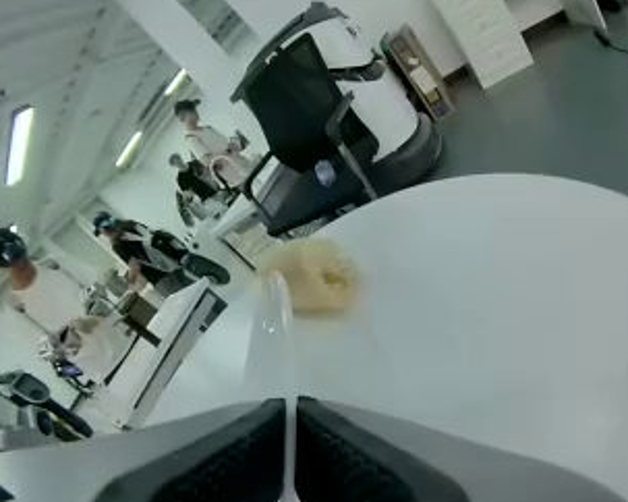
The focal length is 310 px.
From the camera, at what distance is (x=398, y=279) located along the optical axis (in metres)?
0.22

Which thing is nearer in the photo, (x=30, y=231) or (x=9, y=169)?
(x=9, y=169)

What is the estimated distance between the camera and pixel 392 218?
28.0 centimetres

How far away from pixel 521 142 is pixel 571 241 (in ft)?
4.98

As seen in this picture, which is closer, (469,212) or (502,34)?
(469,212)

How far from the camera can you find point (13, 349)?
3.65 metres

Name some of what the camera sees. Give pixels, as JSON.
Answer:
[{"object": "plate", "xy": [264, 328]}]

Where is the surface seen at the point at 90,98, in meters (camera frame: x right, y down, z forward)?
(-2.692, -1.846, 3.015)

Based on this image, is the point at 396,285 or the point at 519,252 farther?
the point at 396,285

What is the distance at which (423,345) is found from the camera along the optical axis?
0.17 m

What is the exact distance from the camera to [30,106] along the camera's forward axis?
71.82 inches

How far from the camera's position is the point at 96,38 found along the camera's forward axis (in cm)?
220.8

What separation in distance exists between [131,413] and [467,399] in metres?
1.16

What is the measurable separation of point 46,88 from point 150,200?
272.9 centimetres

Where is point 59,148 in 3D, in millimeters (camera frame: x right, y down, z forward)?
(-3270, -1317, 3186)

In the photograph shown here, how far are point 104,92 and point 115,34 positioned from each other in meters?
1.33

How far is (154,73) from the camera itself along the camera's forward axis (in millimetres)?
3951

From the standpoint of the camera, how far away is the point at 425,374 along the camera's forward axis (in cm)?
15.7
